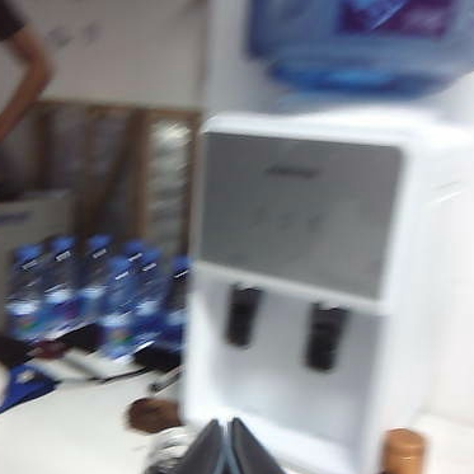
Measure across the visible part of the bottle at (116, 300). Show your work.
True size ≈ 16.9 cm
Endpoints: (115, 358), (117, 257)
Apparent size = √((117 - 115)² + (358 - 257)²) = 101 px
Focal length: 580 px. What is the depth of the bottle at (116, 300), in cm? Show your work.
Depth = focal length × true size / apparent size = 580 × 16.9 / 101 = 97.0 cm
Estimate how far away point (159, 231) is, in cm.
251.7
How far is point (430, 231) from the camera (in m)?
0.635
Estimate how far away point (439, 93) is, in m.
0.680
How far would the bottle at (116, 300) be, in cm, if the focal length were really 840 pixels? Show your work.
Depth = focal length × true size / apparent size = 840 × 16.9 / 101 = 140.6 cm
